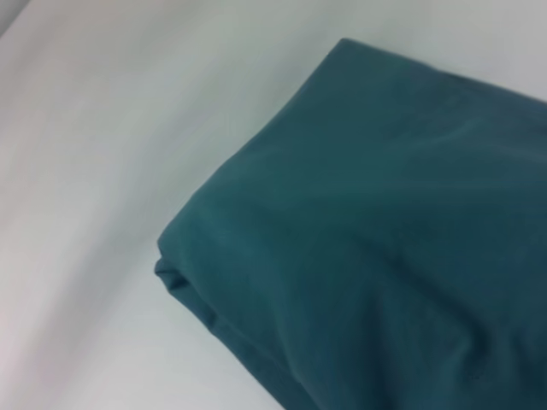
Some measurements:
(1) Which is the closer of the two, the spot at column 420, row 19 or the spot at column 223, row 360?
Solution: the spot at column 223, row 360
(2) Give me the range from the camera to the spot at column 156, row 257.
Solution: 42.2 centimetres
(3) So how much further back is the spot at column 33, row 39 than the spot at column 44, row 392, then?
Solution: 32.2 centimetres
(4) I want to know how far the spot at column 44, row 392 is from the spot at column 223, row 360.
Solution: 16.3 centimetres
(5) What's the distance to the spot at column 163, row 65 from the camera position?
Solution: 55.2 centimetres
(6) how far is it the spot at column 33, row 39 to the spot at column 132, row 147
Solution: 34.7 centimetres
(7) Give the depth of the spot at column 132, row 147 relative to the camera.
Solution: 50.8 centimetres
